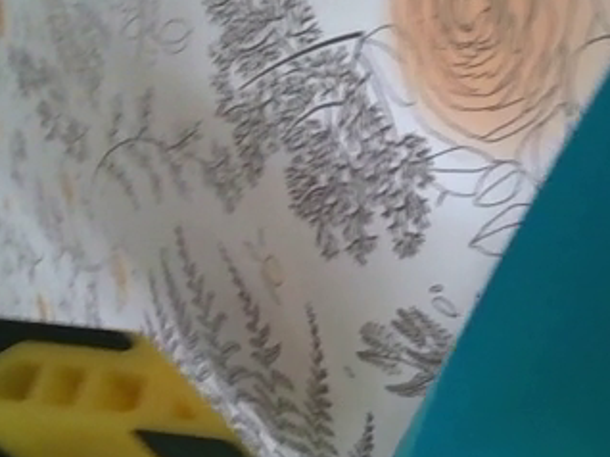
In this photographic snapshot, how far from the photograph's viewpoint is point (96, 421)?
0.16m

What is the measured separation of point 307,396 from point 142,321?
11.7 centimetres

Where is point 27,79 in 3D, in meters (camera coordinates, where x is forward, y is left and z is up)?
(0.344, 0.122, 0.065)

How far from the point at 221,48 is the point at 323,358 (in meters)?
0.08

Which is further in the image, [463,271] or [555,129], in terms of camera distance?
[463,271]

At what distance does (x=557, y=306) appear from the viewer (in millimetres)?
103

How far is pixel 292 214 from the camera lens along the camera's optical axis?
6.58 inches

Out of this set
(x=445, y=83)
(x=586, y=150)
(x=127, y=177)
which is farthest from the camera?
(x=127, y=177)

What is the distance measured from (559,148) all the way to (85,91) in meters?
0.21

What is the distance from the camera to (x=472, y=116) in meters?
0.11

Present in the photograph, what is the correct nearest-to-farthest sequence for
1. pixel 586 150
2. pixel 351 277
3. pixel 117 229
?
1. pixel 586 150
2. pixel 351 277
3. pixel 117 229

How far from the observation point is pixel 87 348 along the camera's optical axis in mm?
172

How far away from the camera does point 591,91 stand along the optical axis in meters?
0.09

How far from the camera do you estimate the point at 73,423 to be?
15.8cm

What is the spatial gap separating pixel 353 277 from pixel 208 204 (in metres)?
0.07

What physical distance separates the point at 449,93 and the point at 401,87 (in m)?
0.01

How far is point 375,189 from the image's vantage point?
139 millimetres

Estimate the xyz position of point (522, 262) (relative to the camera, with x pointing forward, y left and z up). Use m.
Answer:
(0.109, -0.032, -0.005)

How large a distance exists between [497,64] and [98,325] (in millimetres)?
266

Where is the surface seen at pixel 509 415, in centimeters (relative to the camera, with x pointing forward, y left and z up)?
(11.3, -3.2, -2.9)

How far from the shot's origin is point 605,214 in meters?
0.09

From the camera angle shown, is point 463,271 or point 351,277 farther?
point 351,277

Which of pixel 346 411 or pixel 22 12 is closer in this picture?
pixel 346 411
